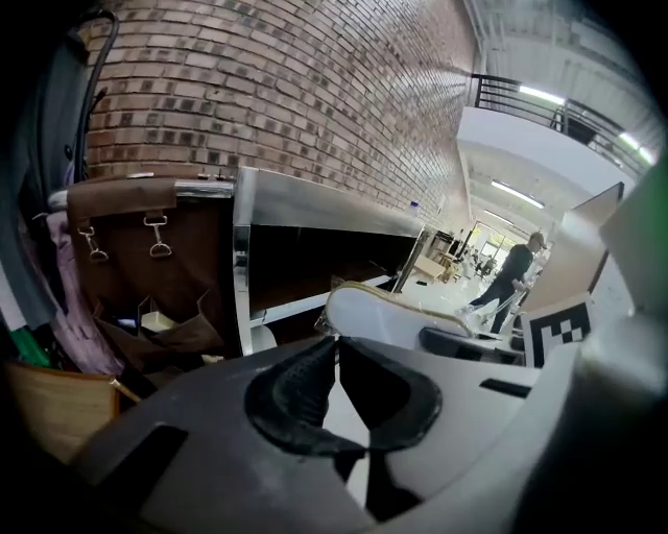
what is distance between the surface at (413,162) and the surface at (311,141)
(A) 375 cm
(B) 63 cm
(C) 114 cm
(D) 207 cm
C
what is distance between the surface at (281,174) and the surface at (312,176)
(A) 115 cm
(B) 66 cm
B
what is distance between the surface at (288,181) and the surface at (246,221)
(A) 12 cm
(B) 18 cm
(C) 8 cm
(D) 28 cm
C
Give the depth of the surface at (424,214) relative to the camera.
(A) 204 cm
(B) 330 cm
A
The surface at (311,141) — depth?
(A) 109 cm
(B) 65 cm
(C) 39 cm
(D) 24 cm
B
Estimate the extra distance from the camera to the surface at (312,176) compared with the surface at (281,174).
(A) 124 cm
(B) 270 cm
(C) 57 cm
C
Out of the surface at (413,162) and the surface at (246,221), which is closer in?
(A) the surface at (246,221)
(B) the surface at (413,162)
A
